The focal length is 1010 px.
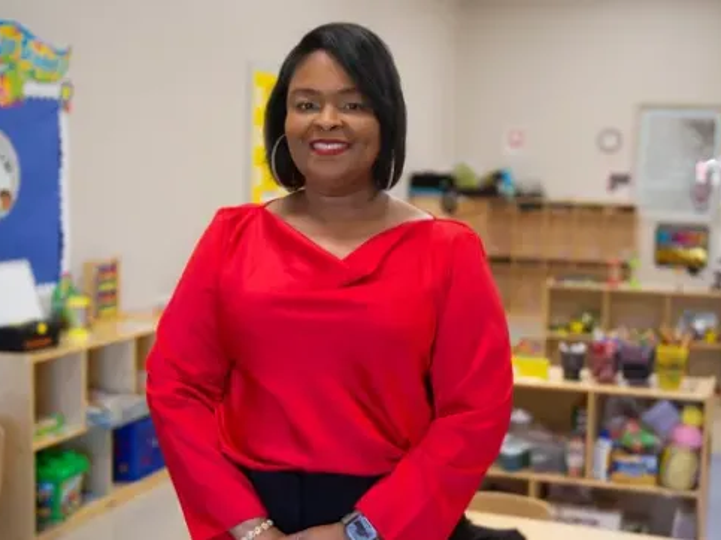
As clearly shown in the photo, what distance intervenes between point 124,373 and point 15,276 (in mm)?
640

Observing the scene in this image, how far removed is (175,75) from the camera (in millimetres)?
4959

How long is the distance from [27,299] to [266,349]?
2.71 m

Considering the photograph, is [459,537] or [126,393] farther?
[126,393]

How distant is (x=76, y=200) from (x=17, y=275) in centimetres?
53

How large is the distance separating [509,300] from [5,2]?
6.06 m

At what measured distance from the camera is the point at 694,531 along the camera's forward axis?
3.48 metres

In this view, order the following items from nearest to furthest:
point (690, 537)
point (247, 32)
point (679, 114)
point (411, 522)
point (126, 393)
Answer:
point (411, 522), point (690, 537), point (126, 393), point (247, 32), point (679, 114)

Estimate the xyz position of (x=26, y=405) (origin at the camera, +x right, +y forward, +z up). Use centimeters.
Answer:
(-115, 349, -47)

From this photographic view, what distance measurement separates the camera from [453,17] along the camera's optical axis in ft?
30.9

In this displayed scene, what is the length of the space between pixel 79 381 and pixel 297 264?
2572 mm

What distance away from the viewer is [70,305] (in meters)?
4.07

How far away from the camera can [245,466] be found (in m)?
1.49

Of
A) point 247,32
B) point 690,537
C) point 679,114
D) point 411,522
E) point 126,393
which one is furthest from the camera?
point 679,114

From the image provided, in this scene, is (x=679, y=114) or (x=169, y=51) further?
(x=679, y=114)

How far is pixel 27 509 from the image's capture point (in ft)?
11.6

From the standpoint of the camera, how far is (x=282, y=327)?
1433 millimetres

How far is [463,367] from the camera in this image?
1.45 meters

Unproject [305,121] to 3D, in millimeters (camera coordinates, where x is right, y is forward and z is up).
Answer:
(-80, 1464, 216)

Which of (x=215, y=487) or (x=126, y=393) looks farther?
(x=126, y=393)

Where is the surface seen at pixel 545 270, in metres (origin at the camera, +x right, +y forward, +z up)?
(1.65, 8.96, -0.01)

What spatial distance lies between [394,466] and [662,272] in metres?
8.14

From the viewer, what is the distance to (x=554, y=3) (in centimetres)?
926
